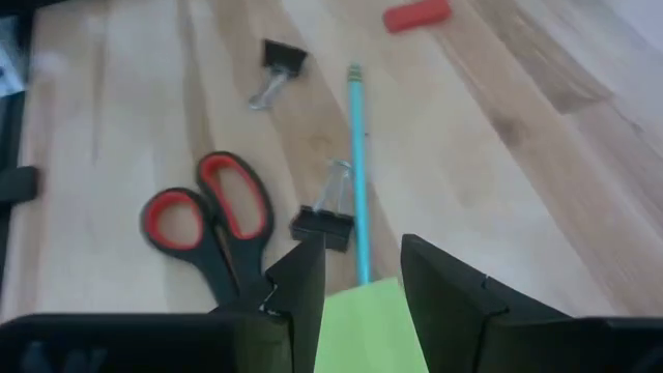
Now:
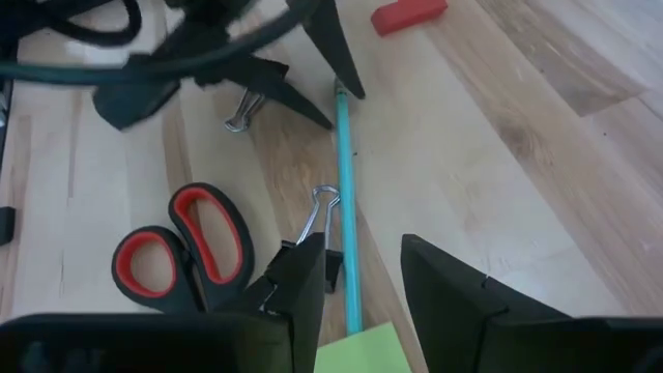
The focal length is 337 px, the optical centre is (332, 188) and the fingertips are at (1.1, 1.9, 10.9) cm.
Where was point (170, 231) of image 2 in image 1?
[195, 193]
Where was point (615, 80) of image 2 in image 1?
[590, 85]
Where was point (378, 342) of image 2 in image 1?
[384, 292]
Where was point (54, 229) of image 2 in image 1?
[79, 188]
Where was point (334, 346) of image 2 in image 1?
[343, 295]
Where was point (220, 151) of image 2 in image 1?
[241, 124]
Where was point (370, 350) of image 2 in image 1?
[377, 298]
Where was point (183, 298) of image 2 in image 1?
[210, 251]
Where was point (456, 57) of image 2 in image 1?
[457, 57]
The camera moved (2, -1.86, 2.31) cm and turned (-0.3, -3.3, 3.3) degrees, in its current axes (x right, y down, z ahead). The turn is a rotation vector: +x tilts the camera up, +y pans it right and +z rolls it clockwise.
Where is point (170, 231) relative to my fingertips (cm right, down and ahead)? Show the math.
Match in image 1: (195, 193)
Lens distortion: small
With the camera's turn undone = (195, 193) rotated by (0.3, 3.3, -3.3) degrees = (218, 198)
Parallax in x = 218 - 170 = 48 px
Pixels from centre = 218 - 332 = -114 px
Depth = (focal length * move right - pixels from centre * move ahead) / parallax = (337 * 2 - (-114) * 2.31) / 48 = (674 - (-263.34)) / 48 = 937.34 / 48 = 19.5 cm
Right of the camera = (x - centre x) * depth / focal length = (170 - 332) * 19.5 / 337 = -9.4 cm
Down from the camera = (y - centre y) * depth / focal length = (231 - 188) * 19.5 / 337 = 2.5 cm
From the fingertips = (right, down, depth) - fingertips = (-9.4, 2.5, 19.5) - (1.1, 1.9, 10.9) = (-10.5, 0.6, 8.6) cm
If I closed now, would that point be between the fingertips? no
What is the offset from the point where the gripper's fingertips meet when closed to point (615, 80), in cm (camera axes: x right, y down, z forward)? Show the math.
Match in image 1: (590, 85)
Lens distortion: small
With the camera's turn undone = (590, 85) rotated by (0.3, 3.3, -3.3) degrees = (616, 62)
Parallax in y = 62 - 80 = -18 px
Pixels from centre = 62 - 188 = -126 px
Depth = (focal length * move down - pixels from centre * move ahead) / parallax = (337 * (-1.86) - (-126) * 2.31) / (-18) = (-626.82 - (-291.06)) / (-18) = -335.76 / (-18) = 18.7 cm
Right of the camera: about 15.9 cm
Down from the camera: about -6.1 cm
From the fingertips = (right, down, depth) - fingertips = (15.9, -6.1, 18.7) - (1.1, 1.9, 10.9) = (14.8, -8.0, 7.8) cm
If I closed now, would that point be between the fingertips? no
